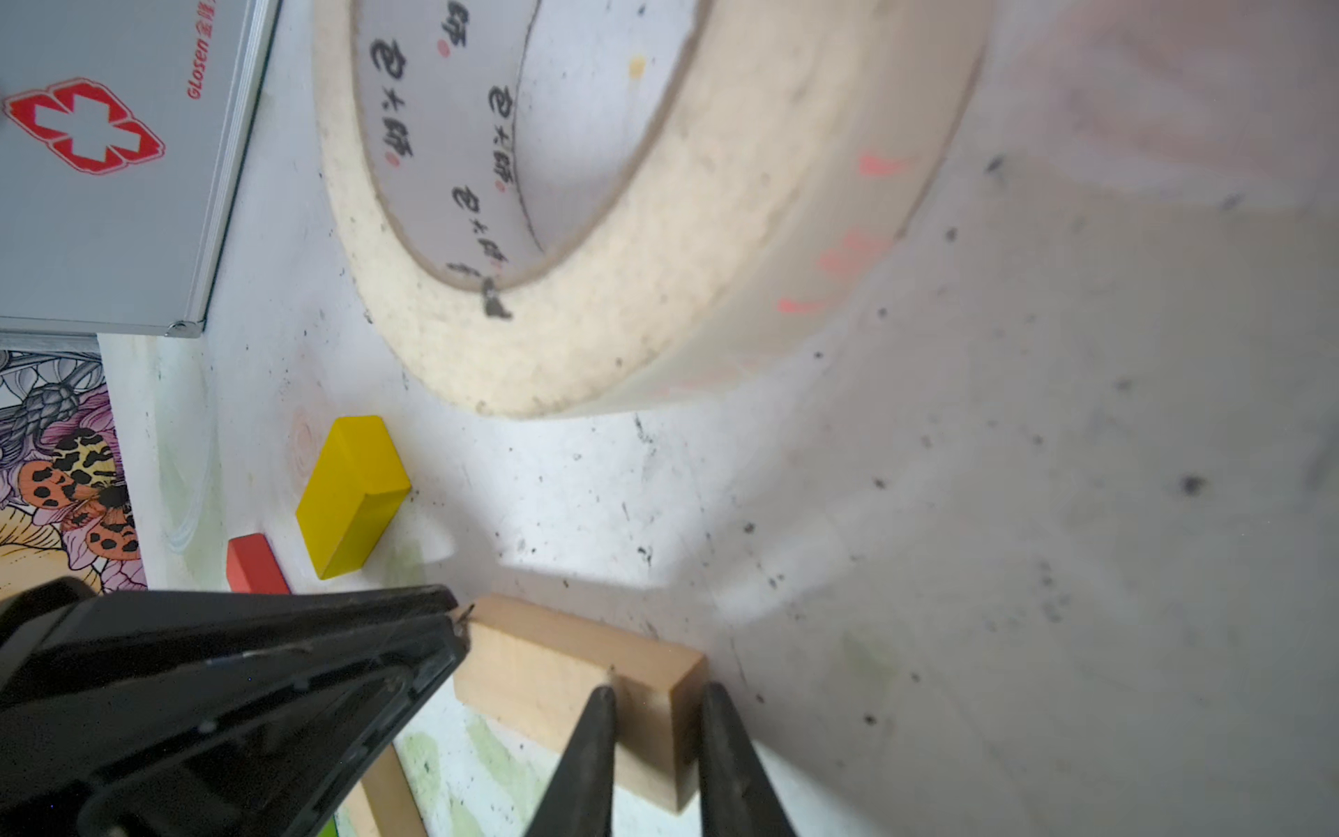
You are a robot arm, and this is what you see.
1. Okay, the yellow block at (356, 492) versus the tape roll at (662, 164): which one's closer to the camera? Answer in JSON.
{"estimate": "tape roll"}
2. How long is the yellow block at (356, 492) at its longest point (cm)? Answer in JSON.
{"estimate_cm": 6.3}
